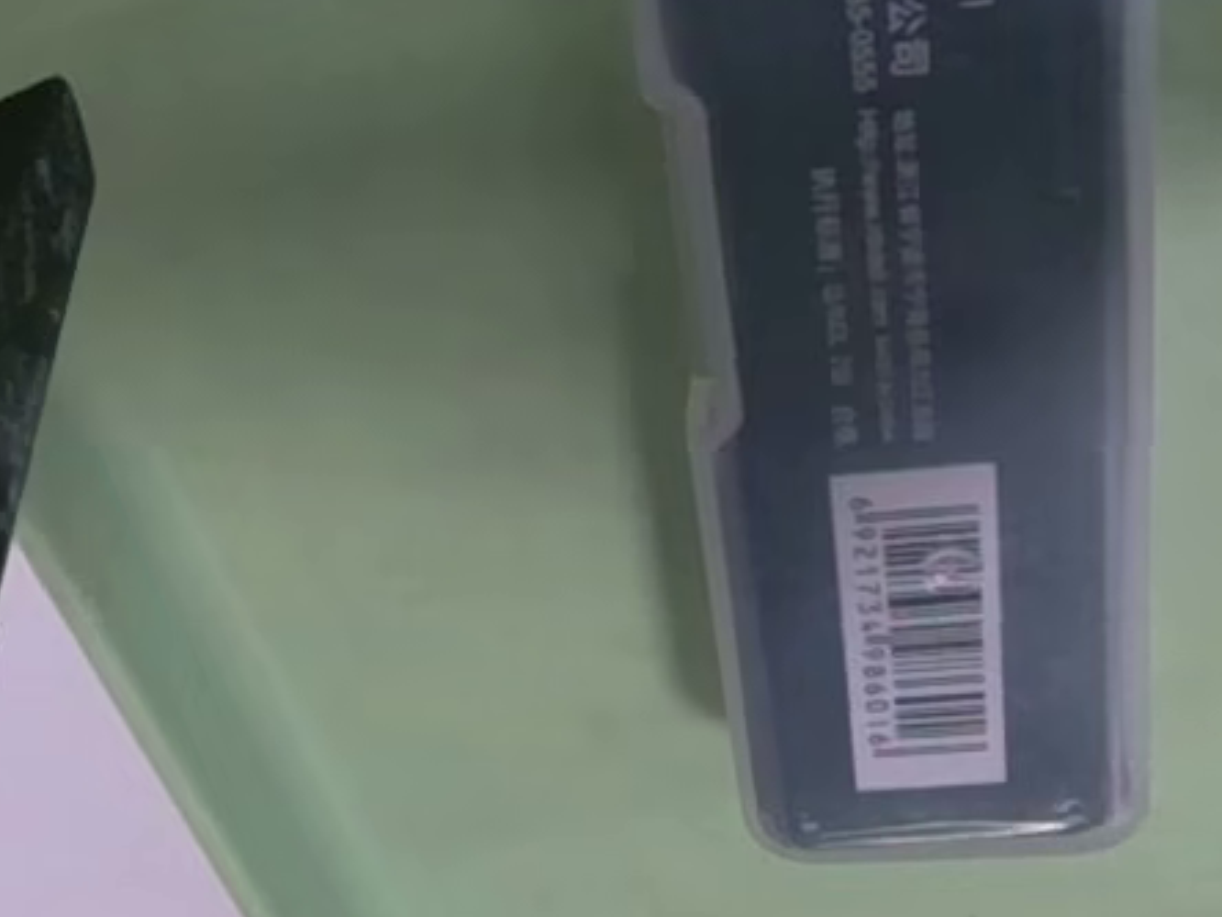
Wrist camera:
Width-wise, the barcode label comes in at 1.3 centimeters.
Seen from the camera, the barcode label lies at a depth of 14.2 centimeters.
